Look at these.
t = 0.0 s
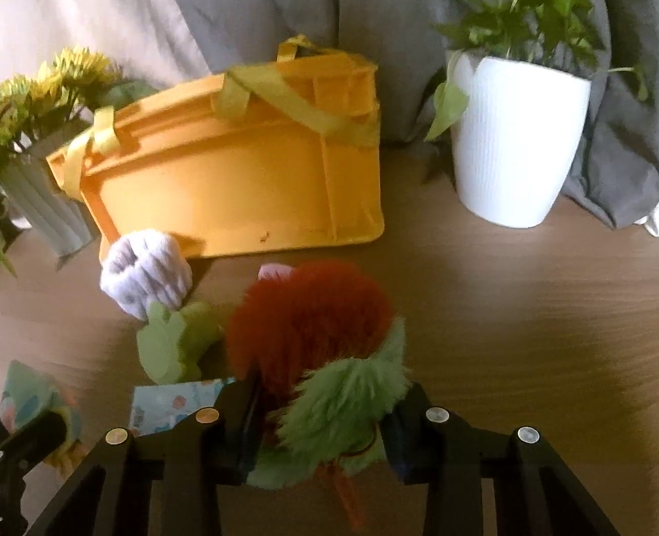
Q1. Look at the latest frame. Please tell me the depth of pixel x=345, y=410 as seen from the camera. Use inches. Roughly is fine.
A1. Approx. 3 in.

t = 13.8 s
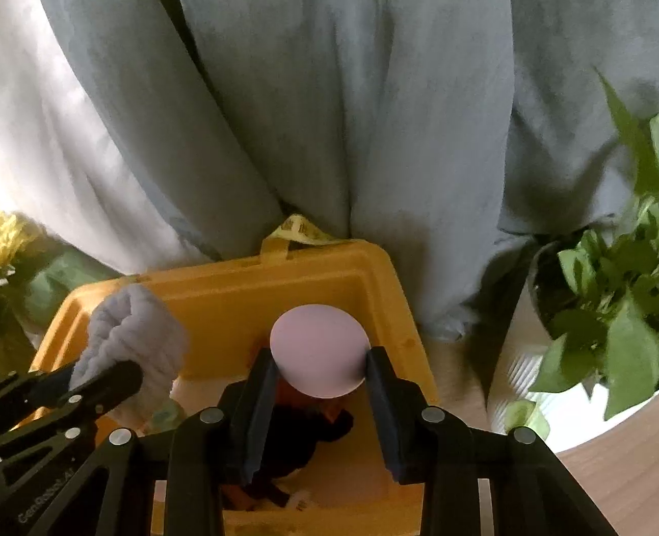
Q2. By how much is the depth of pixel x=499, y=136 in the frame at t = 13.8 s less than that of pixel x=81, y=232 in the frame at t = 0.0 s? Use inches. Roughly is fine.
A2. 7 in.

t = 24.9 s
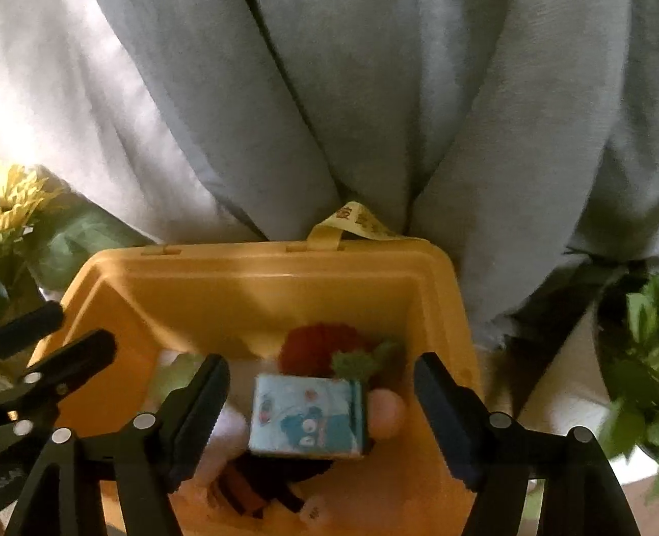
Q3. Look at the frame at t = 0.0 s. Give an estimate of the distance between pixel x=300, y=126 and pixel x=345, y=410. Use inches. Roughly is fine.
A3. Approx. 7 in.

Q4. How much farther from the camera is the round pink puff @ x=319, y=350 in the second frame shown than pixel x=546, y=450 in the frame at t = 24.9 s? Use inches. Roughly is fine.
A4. 2 in.

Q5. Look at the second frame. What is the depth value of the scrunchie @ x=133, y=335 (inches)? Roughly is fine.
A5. Approx. 5 in.

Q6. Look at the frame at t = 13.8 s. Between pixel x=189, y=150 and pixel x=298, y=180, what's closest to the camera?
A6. Pixel x=189, y=150.

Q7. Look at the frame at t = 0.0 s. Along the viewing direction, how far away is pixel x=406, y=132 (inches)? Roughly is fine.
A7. Approx. 14 in.

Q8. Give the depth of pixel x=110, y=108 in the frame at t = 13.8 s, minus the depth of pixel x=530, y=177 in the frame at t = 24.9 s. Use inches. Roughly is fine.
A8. 1 in.

